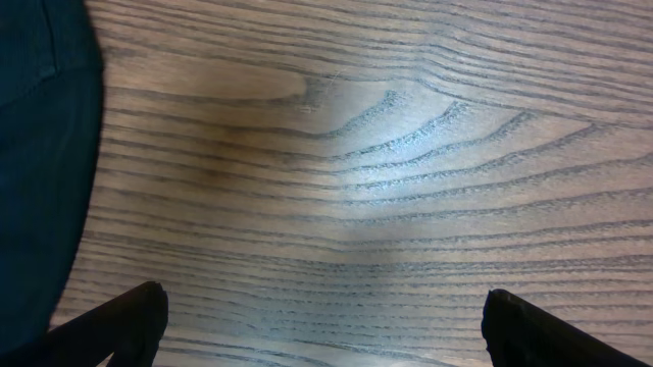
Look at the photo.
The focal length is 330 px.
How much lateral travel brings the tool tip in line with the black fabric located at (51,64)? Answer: 0.111m left
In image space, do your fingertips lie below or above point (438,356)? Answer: above
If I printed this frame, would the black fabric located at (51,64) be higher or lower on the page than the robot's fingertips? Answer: higher
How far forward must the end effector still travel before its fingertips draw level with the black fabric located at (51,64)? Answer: 0.069m
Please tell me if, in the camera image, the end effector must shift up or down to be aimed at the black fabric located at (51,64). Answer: up
